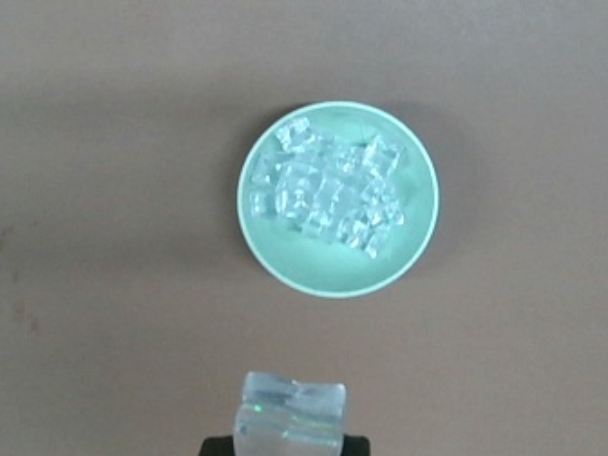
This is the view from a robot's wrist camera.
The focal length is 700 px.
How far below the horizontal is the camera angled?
74°
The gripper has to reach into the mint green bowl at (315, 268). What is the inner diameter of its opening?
129 mm
